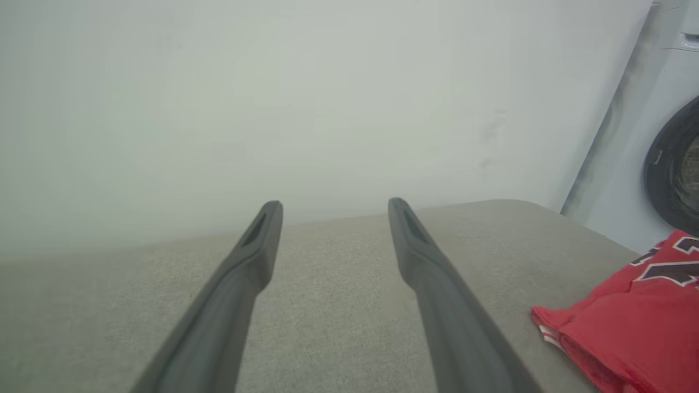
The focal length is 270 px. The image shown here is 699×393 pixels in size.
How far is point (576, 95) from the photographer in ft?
2.60

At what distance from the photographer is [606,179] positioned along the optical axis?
3.052ft

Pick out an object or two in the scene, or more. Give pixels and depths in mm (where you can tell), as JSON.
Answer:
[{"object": "white wall", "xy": [273, 108], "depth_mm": 494}, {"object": "washer", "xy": [674, 163]}]

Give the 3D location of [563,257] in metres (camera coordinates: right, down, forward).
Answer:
(0.314, 0.103, 0.381)

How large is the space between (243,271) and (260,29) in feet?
1.56

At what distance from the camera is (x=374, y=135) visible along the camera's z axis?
1.948 feet

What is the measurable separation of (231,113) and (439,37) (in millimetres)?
449

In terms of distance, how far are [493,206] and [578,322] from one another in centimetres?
32.2

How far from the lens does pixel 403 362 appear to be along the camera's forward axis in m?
0.22

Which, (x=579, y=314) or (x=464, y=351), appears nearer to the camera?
(x=464, y=351)

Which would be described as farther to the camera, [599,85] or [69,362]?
[599,85]

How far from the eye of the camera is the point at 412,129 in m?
0.63

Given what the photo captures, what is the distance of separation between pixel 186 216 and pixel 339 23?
0.46m

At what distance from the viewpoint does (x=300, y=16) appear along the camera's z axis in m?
0.45

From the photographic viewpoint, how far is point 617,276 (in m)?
0.29

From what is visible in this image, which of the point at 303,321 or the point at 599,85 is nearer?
the point at 303,321

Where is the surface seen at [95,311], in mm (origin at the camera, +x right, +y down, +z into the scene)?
(-240, 118, 242)

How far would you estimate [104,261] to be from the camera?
31.6cm
